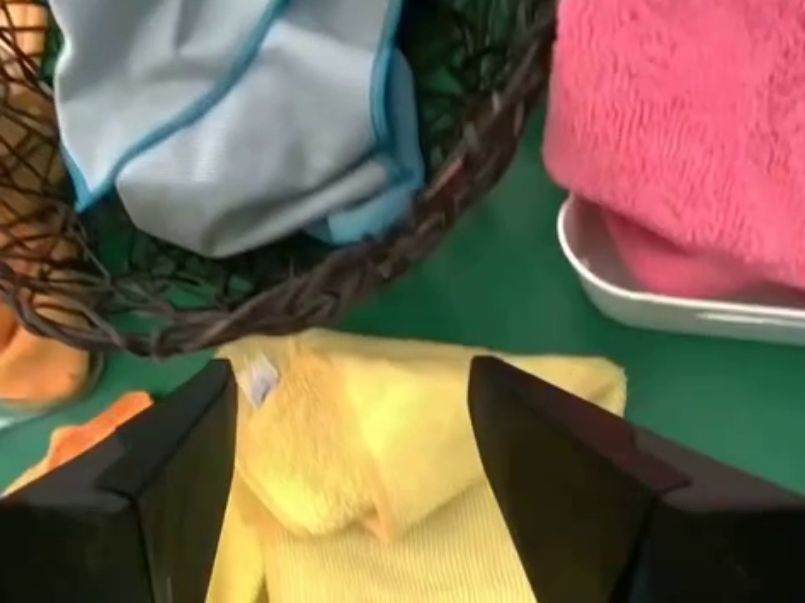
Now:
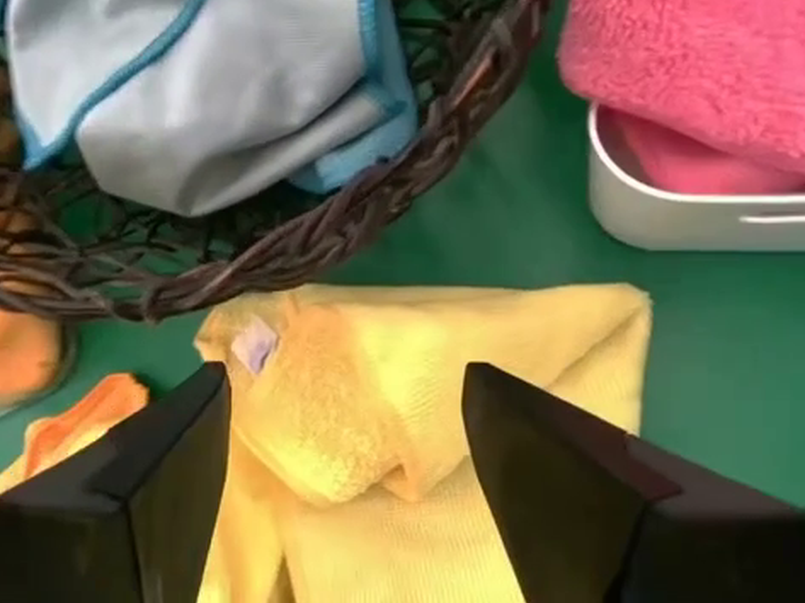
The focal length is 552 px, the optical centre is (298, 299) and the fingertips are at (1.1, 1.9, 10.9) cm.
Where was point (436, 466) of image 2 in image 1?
[409, 511]
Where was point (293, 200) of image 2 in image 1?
[308, 247]
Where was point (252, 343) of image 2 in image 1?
[256, 377]
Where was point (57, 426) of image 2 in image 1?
[79, 434]
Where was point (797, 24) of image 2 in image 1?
[749, 146]
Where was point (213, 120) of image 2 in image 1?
[236, 177]
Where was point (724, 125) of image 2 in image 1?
[683, 228]
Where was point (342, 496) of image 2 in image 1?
[322, 530]
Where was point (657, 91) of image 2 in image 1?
[624, 193]
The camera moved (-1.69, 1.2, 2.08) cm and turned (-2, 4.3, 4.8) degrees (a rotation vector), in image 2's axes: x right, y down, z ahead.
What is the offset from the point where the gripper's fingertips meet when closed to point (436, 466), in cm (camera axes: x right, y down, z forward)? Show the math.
In image 1: (409, 511)
Lens distortion: small
With the camera's turn undone = (409, 511) rotated by (2, -4.3, -4.8) degrees = (381, 479)
Shift in x = 381 - 436 = -55 px
Pixels from centre = 381 - 298 = 83 px
Depth = (focal length · move right - pixels from centre · move ahead) / shift = (552 · (-1.69) - 83 · 2.08) / (-55) = (-932.88 - 172.64) / (-55) = -1105.52 / (-55) = 20.1 cm
Right of the camera = (x - centre x) · depth / focal length = (436 - 298) · 20.1 / 552 = 5.0 cm
Down from the camera = (y - centre y) · depth / focal length = (466 - 299) · 20.1 / 552 = 6.1 cm
From the fingertips = (right, down, depth) - fingertips = (5.0, 6.1, 20.1) - (1.1, 1.9, 10.9) = (3.9, 4.2, 9.2) cm
Between the fingers? no
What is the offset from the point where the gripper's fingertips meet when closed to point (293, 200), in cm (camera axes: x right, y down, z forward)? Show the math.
In image 1: (308, 247)
Lens distortion: small
With the camera's turn undone = (308, 247) rotated by (2, -4.3, -4.8) degrees = (261, 228)
Shift in x = 261 - 293 = -32 px
Pixels from centre = 261 - 298 = -37 px
Depth = (focal length · move right - pixels from centre · move ahead) / shift = (552 · (-1.69) - (-37) · 2.08) / (-32) = (-932.88 - (-76.96)) / (-32) = -855.92 / (-32) = 26.7 cm
Right of the camera = (x - centre x) · depth / focal length = (293 - 298) · 26.7 / 552 = -0.2 cm
Down from the camera = (y - centre y) · depth / focal length = (200 - 299) · 26.7 / 552 = -4.8 cm
From the fingertips = (right, down, depth) - fingertips = (-0.2, -4.8, 26.7) - (1.1, 1.9, 10.9) = (-1.3, -6.7, 15.8) cm
Between the fingers? no
